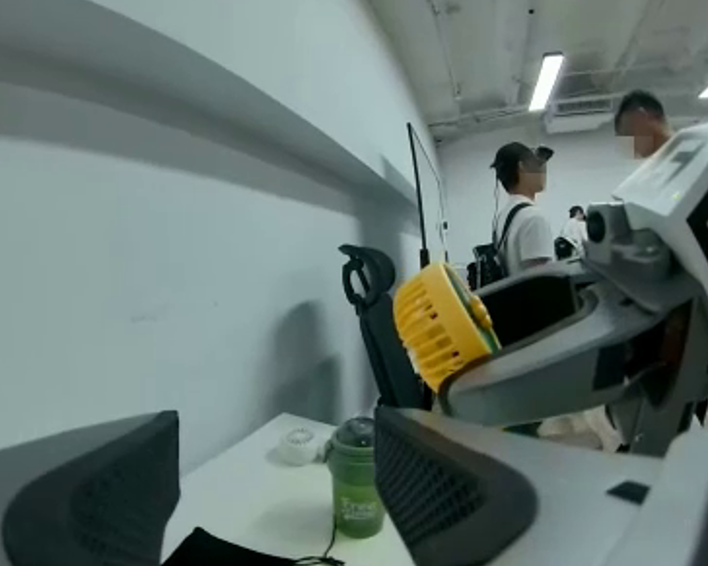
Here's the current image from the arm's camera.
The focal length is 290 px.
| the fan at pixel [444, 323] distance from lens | 5.5 inches. |
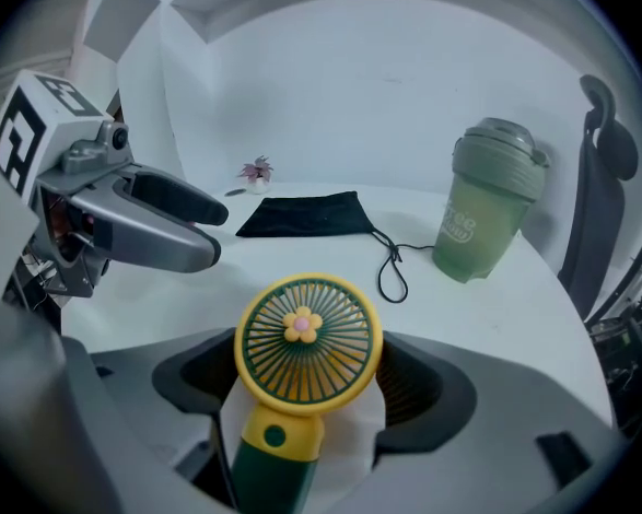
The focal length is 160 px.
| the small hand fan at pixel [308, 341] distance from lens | 3.5 inches. |
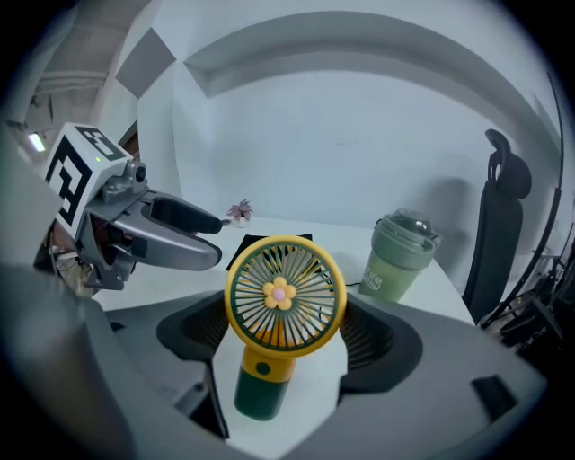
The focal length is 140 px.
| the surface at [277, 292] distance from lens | 2.6 inches. |
